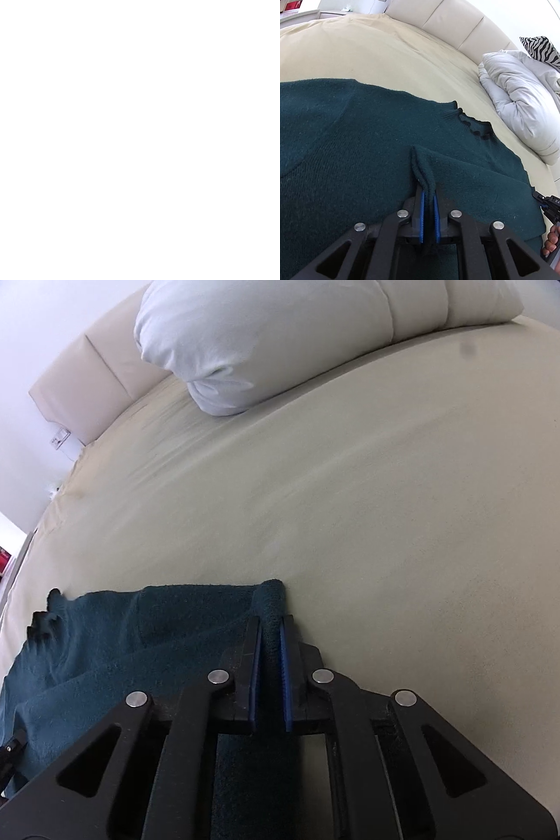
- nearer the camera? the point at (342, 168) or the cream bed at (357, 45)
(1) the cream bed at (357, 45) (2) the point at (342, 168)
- (2)
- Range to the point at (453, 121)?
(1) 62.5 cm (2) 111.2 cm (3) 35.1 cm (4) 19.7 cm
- (4)
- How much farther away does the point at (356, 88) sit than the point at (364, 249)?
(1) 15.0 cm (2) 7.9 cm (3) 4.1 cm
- (2)
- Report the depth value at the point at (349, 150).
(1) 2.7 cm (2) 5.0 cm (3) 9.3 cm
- (3)
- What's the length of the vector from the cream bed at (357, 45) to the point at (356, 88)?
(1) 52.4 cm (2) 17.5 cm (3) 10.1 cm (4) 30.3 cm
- (2)
